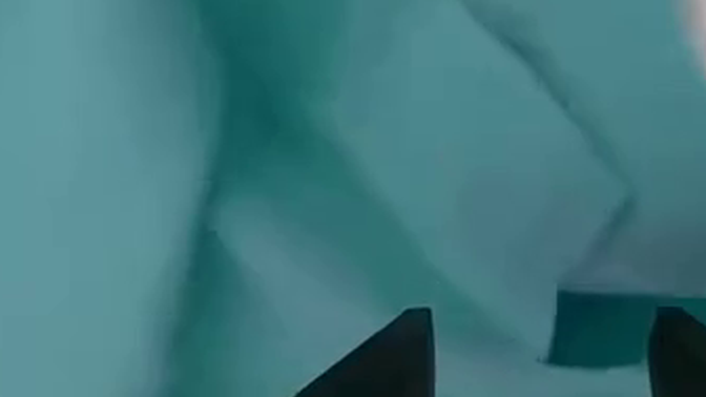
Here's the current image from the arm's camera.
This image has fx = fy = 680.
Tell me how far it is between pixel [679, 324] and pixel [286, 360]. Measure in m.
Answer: approximately 0.114 metres
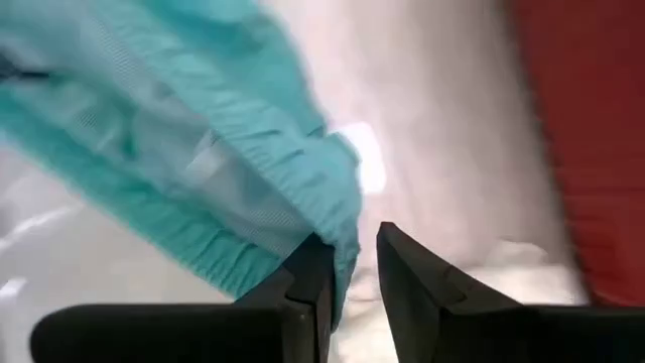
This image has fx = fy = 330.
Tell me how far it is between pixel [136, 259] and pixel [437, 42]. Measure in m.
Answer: approximately 0.470 metres
